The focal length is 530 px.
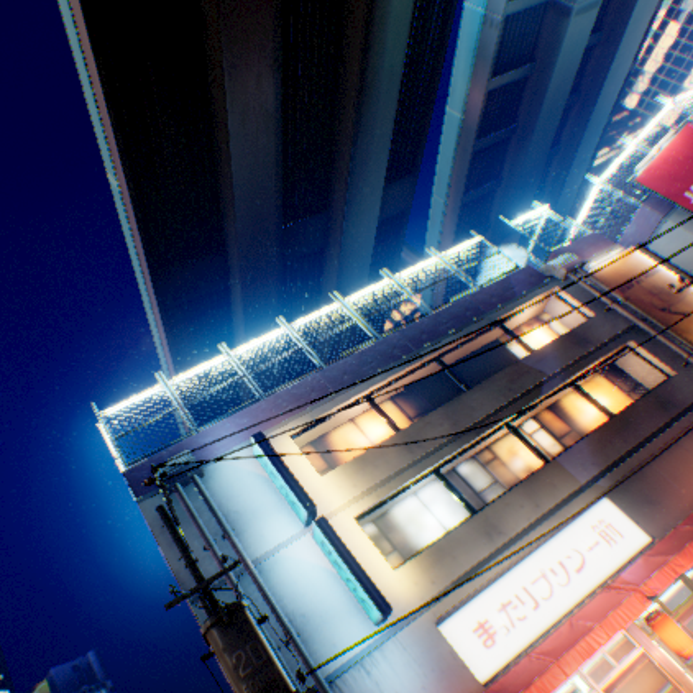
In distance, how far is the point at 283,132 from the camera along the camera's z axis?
85.9ft

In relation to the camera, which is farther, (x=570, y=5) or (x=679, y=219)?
(x=570, y=5)

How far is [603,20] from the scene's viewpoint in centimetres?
3444

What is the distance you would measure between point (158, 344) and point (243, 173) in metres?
12.9

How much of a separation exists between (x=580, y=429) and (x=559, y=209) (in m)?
30.8

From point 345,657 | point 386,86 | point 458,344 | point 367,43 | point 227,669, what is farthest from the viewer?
point 386,86

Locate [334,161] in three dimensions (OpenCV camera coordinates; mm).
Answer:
(-863, -9475, 29000)

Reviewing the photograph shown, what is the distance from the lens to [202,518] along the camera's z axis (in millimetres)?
12482

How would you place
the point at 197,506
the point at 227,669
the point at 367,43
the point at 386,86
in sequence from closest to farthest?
the point at 227,669 → the point at 197,506 → the point at 367,43 → the point at 386,86

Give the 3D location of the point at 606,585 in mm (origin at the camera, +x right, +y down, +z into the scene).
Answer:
(5970, 5614, 12394)

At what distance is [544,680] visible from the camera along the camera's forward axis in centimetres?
1009

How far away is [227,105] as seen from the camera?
853 inches

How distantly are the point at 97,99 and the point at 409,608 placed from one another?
69.3 ft

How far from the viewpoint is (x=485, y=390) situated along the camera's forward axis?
16.2 meters

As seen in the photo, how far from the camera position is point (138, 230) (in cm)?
2401

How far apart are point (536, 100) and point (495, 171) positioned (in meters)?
5.01

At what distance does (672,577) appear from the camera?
42.9ft

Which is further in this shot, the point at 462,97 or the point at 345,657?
the point at 462,97

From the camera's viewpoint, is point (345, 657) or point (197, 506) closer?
point (345, 657)

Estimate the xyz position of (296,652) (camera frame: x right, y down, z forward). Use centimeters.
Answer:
(-110, 667, 1066)

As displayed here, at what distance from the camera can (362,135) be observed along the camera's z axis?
89.8 feet

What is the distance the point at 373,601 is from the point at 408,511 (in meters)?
3.88

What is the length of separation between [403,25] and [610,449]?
19.9 meters
